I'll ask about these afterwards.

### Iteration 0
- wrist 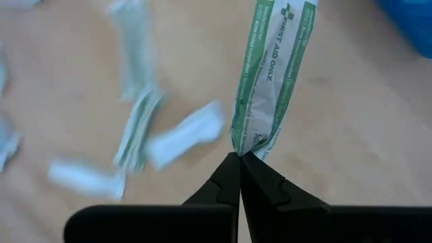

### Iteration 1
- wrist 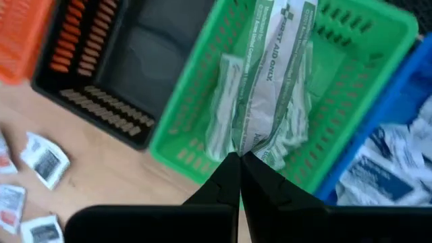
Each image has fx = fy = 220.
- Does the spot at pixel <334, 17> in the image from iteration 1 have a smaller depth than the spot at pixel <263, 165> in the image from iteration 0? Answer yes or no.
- No.
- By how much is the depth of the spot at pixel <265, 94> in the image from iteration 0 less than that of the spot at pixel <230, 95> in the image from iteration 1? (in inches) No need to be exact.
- 3 inches.
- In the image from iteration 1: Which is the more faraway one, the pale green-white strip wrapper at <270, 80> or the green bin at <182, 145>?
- The green bin.
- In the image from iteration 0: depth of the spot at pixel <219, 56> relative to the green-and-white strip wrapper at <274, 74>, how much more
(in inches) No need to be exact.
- ~4 inches.
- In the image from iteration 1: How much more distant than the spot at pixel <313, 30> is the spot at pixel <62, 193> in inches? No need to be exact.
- ~3 inches.
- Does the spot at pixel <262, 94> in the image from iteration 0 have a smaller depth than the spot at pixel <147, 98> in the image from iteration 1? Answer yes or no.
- Yes.
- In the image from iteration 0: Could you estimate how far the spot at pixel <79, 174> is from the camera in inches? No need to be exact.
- ~9 inches.
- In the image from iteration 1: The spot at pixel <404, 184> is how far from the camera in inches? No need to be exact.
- ~6 inches.
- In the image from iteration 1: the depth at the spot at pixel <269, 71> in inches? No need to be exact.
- ~4 inches.
